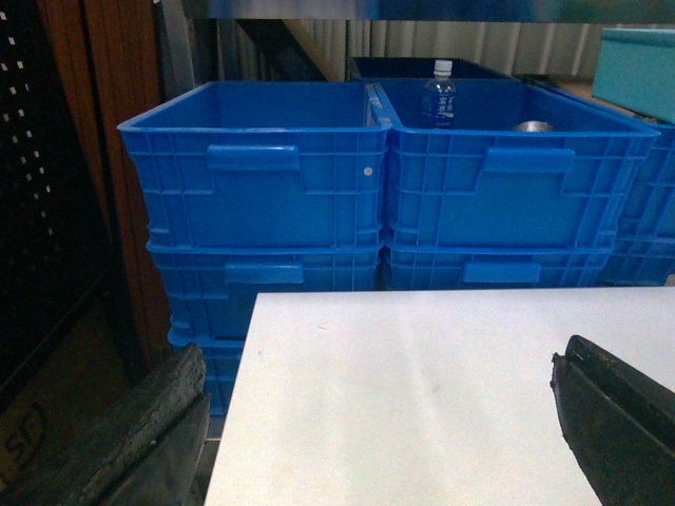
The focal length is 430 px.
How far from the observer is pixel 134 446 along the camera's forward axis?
0.249 feet

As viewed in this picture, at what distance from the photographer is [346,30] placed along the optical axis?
1.778 meters

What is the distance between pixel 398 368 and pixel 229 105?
66.2 cm

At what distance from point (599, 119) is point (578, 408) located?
63.8 cm

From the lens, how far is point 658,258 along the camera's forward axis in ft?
2.033

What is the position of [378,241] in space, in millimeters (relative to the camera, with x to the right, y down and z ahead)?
(42, -29, 566)

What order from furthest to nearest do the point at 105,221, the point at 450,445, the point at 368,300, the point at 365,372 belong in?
the point at 105,221, the point at 368,300, the point at 365,372, the point at 450,445

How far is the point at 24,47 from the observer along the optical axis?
765 millimetres

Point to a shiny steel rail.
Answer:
[422, 10]

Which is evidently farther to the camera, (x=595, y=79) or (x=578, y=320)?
(x=595, y=79)

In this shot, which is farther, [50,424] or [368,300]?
[50,424]

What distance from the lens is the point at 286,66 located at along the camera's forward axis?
1260mm

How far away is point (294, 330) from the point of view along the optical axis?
506 millimetres

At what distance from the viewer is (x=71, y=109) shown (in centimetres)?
86.3

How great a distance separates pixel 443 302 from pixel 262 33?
1028mm

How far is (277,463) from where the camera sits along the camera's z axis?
0.354m

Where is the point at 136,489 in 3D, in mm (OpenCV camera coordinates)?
(-38, 41, 77)

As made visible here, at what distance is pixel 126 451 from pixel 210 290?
53.6 cm
